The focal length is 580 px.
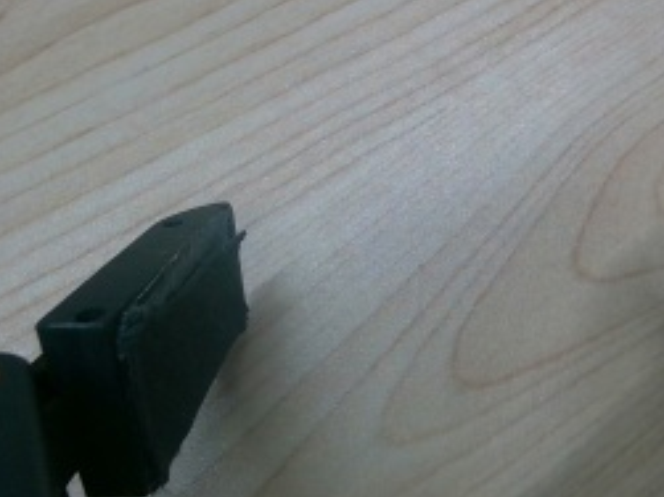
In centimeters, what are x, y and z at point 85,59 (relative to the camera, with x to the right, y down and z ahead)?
(-5.4, -4.2, 13.7)

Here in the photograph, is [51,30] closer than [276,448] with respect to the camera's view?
No

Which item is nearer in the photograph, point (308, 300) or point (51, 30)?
point (308, 300)

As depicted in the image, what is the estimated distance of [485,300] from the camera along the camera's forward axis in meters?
0.100

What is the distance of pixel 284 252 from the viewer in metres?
0.110

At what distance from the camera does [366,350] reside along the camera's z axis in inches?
3.93

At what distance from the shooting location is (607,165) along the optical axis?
0.352 feet

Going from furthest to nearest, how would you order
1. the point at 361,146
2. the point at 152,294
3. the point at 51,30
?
the point at 51,30 → the point at 361,146 → the point at 152,294

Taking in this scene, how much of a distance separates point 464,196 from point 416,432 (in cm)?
4.5

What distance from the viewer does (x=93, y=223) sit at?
0.119m

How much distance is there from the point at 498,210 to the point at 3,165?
10.0 cm

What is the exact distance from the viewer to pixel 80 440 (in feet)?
0.222

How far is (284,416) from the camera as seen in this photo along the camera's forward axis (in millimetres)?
98

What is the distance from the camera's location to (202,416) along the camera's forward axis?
10.0 cm

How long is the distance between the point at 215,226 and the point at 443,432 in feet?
0.159

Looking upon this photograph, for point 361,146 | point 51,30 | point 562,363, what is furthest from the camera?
point 51,30

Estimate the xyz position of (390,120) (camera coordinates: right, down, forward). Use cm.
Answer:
(1.2, -2.7, 11.9)

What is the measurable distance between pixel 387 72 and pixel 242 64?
1.27 inches

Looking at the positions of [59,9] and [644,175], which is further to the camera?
[59,9]

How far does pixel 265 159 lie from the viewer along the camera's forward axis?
119 millimetres

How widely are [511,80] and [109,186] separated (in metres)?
0.085

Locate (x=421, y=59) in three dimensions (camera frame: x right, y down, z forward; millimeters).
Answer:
(20, -42, 125)
